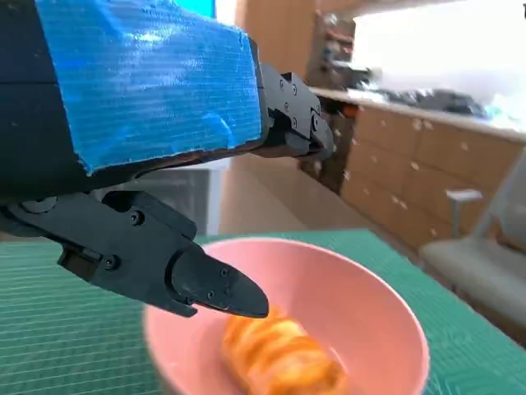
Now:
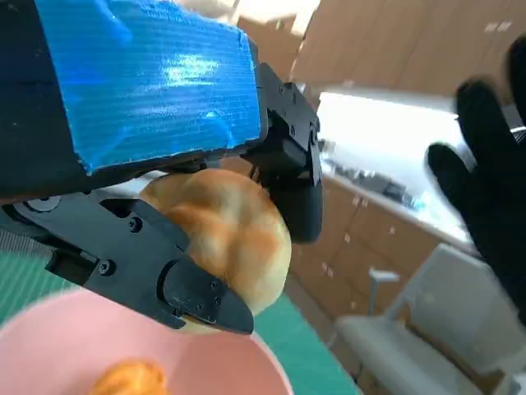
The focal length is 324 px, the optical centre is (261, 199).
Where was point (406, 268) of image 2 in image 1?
[488, 183]
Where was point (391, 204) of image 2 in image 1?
[459, 119]
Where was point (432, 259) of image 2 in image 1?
[518, 167]
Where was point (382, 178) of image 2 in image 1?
[443, 94]
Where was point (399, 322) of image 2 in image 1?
[490, 239]
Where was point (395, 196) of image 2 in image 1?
[462, 109]
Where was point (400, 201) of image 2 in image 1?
[469, 113]
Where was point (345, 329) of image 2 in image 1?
[433, 257]
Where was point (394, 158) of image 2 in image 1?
[453, 67]
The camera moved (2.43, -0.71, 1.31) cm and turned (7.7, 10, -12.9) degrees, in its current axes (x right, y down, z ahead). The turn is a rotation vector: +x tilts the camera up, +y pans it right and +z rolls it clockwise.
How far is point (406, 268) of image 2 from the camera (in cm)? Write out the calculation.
In image 1: (488, 183)
Lens distortion: small
Corrected for the turn = (488, 183) rotated by (-7.7, -10, 12.9) degrees = (408, 267)
Shift in x = 408 − 406 = 2 px, too small to triangulate
Estimated depth ≈ 172.0 cm
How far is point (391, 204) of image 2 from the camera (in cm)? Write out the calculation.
In image 1: (459, 119)
Lens distortion: small
Corrected for the turn = (459, 119) rotated by (-7.7, -10, 12.9) degrees = (393, 204)
Shift in x = 393 − 391 = 2 px, too small to triangulate
Estimated depth ≈ 195.0 cm
